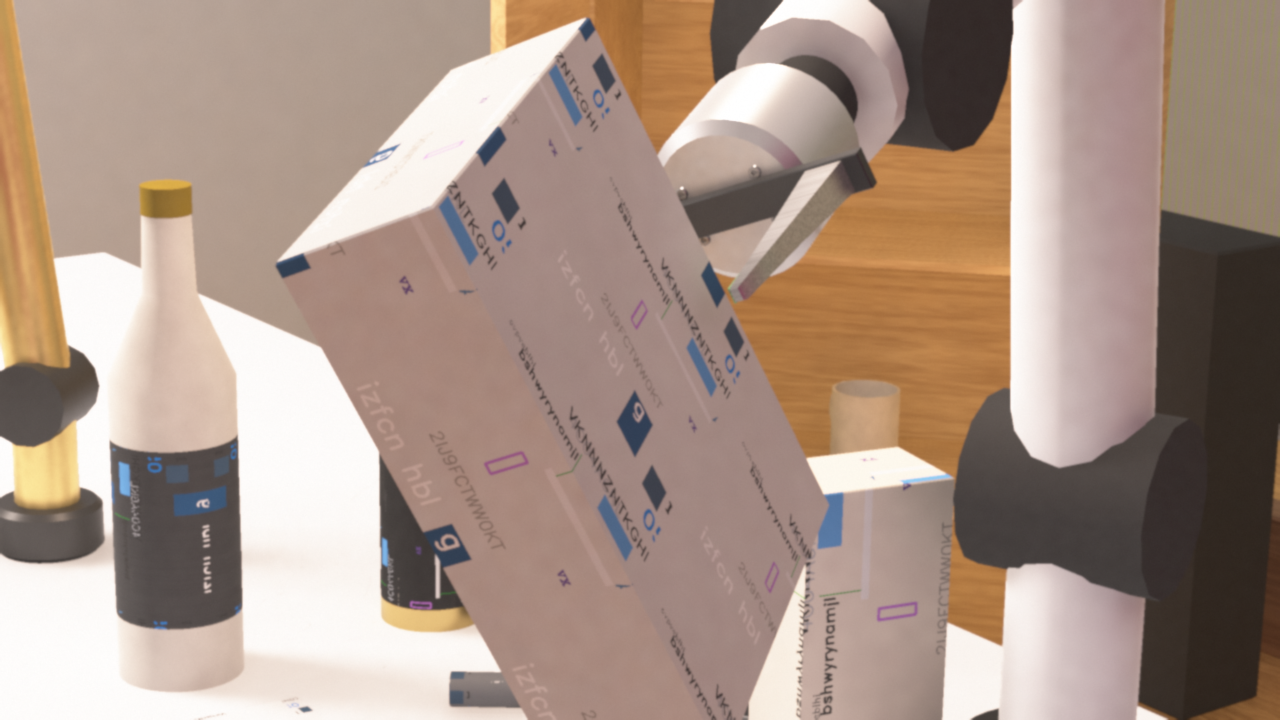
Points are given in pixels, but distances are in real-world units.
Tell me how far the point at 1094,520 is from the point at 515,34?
120.3 cm

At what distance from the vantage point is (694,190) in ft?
3.281

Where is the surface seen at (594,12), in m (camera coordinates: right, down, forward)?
(-0.047, -0.357, 2.612)

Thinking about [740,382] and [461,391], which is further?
[740,382]

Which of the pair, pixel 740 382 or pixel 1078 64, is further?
pixel 1078 64

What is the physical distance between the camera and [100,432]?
2.031 metres

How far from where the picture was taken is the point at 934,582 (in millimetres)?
1402

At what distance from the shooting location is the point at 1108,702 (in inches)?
52.46

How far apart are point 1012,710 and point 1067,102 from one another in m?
0.335

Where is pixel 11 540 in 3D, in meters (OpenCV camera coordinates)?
(-0.428, 0.123, 1.728)

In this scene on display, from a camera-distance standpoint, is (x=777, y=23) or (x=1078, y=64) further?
(x=1078, y=64)

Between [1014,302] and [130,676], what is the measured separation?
1.937 feet

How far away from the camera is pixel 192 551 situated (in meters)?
1.497

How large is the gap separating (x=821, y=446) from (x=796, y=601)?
4.972ft

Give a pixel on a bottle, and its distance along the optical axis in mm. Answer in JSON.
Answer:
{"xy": [174, 470], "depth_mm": 1481}

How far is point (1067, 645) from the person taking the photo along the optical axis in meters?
1.322

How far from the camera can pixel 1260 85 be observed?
187.24 inches

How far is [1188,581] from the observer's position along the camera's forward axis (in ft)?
11.360
